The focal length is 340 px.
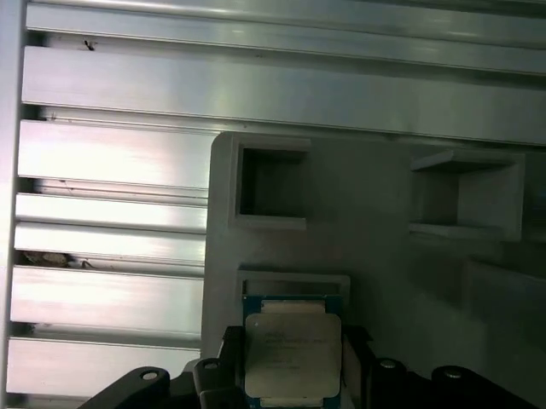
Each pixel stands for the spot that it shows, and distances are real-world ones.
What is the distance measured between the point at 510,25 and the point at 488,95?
4.1cm

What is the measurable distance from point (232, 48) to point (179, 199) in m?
0.088

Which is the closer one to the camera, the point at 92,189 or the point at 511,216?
the point at 511,216

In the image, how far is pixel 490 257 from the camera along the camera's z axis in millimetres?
184

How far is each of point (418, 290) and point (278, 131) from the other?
0.115m

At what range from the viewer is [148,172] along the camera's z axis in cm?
18.4

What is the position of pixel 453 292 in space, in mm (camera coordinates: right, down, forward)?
(100, 46, 184)

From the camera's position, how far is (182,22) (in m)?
0.183

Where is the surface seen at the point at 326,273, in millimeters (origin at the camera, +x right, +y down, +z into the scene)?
(29, 34, 180)

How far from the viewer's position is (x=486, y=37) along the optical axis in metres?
0.188

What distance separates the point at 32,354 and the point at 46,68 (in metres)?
0.157

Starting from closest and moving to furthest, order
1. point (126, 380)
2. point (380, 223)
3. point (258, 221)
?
point (126, 380) < point (258, 221) < point (380, 223)

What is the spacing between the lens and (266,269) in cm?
17.8

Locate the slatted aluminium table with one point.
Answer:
(111, 152)

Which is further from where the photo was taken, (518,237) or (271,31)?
(271,31)

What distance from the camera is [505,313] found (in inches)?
6.07

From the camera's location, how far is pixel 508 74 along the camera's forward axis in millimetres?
189

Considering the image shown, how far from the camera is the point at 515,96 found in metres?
0.188
